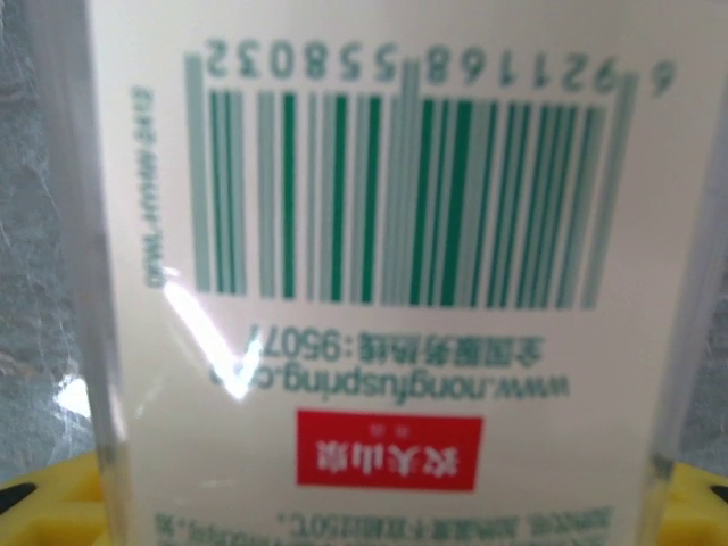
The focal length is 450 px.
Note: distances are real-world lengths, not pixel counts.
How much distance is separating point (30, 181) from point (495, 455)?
0.117 m

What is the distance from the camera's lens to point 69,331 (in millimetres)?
108

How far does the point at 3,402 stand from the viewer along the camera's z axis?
0.365ft

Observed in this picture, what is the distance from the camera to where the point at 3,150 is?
0.334 feet

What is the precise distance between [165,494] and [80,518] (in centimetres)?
2.9

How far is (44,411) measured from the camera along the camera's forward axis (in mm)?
111

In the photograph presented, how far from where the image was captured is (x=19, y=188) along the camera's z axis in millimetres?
103

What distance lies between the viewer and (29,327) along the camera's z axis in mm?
108

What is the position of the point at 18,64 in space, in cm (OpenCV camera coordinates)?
(-7.8, -4.6, 9.9)

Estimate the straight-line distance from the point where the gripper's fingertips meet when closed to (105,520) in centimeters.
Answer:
5.0

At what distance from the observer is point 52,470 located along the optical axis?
2.67 inches

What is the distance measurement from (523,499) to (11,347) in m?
0.124

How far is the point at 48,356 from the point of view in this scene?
0.109 m

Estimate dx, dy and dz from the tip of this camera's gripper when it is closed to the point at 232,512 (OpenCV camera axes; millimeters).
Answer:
(-13, -13, -54)

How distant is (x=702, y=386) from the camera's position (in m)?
0.105

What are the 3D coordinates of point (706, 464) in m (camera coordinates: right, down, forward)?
(0.083, 0.048, 0.108)

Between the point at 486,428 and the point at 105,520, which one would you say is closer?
the point at 486,428

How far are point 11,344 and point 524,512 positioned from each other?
0.124 m

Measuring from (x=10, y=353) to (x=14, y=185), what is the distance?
0.041 meters

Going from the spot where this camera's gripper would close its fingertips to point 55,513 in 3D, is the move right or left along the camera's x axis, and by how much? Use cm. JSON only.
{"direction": "left", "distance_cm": 4.1}

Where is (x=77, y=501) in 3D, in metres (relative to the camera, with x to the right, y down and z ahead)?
(-0.040, 0.032, 0.060)
